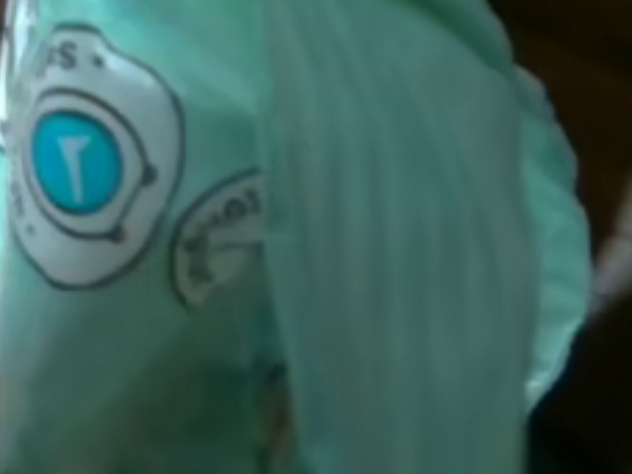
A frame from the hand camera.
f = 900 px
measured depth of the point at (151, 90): 66 millimetres
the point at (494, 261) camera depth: 71 millimetres
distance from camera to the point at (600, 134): 83 millimetres
